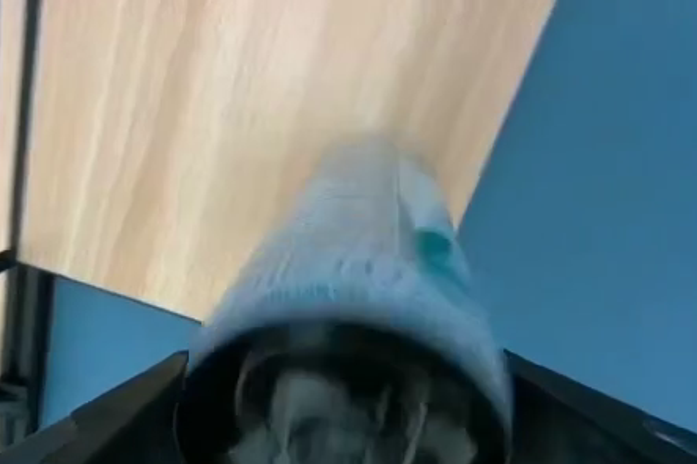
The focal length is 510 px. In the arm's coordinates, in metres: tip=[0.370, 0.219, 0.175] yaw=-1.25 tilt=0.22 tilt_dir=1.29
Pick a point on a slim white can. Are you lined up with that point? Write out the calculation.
Slim white can: pixel (345, 395)
Where the gripper would land: (341, 377)
Offset right in the picture ≈ 0.002 m
Offset up in the picture ≈ 0.000 m
Picture right, in the arm's axes = (cos(yaw), sin(yaw)) = (cos(-1.25), sin(-1.25)) = (0.315, -0.949)
Picture up, in the arm's axes = (-sin(yaw), cos(yaw)) = (0.949, 0.315)
Move = offset right · picture right + offset up · picture up = 0.002 · (0.315, -0.949) + 0.000 · (0.949, 0.315) = (0.001, -0.002) m
New position = tip + move = (0.370, 0.219) + (0.001, -0.002) = (0.371, 0.217) m
Length of the move = √(0.001² + (-0.002)²) = 0.002 m
Lined up (within 0.02 m)? 0.002 < 0.02, so yes
